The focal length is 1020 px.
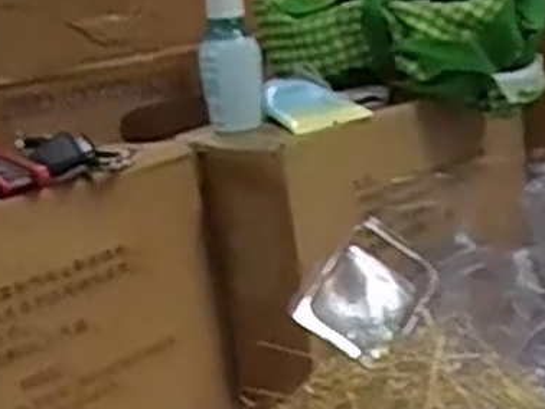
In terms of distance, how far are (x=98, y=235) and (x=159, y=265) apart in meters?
0.050

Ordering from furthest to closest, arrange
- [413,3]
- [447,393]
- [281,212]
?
[413,3]
[281,212]
[447,393]

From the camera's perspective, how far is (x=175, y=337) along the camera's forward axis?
668 millimetres

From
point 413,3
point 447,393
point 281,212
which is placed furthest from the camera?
point 413,3

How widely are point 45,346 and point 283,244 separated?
0.530ft

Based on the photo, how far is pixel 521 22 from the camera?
2.269 ft

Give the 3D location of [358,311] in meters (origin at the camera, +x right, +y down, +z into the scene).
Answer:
(0.054, 0.068, 0.645)

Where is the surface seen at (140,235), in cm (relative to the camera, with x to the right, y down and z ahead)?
(-8.1, 1.9, 63.2)

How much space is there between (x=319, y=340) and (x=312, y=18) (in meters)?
0.252

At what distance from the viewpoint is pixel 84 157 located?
58.9 cm

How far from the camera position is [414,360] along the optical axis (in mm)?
566

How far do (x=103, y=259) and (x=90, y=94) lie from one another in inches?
9.85

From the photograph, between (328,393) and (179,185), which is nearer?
(328,393)

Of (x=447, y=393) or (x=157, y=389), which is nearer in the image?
(x=447, y=393)

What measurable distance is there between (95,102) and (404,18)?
0.890 feet

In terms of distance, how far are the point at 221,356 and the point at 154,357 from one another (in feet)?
0.177

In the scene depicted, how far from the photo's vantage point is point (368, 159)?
0.690 m

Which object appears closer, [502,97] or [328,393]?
[328,393]

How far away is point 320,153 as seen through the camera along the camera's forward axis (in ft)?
2.140

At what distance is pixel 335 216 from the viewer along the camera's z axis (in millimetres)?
682

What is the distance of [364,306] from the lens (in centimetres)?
64.8

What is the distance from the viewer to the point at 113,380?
0.639 m

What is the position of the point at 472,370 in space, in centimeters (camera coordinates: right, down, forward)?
(10.9, 9.1, 55.6)
